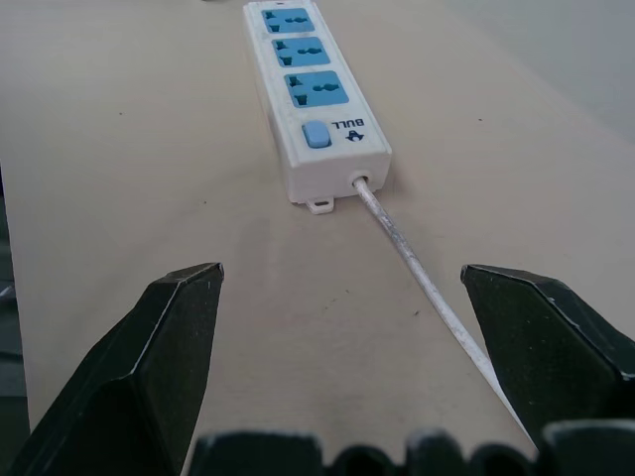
- Estimate the camera's range to the point at <403, 307>. (Unit: millimetres) Just the number.
= 172
- Please report how much more distance separates the camera from the point at <199, 252> than from the point at <442, 396>. (Unit: millimetres) Just the number.
= 38
- Estimate, in the real 3D scene, the distance from the point at <285, 44> to the point at <372, 303>. (Unit: millimetres) Just the number.
= 169
- How far back from the lens is the point at <547, 367>? (Unit: millimetres) Just the number.
= 70
- How far away from the viewer does the point at <306, 45> sit? (Unit: millimetres) Just the number.
= 241
- What depth does the camera see the point at <372, 303> at? (Unit: millimetres) Just the number.
= 173
- Let me know the depth of the point at <285, 44>. (Unit: millimetres) Just the number.
= 240
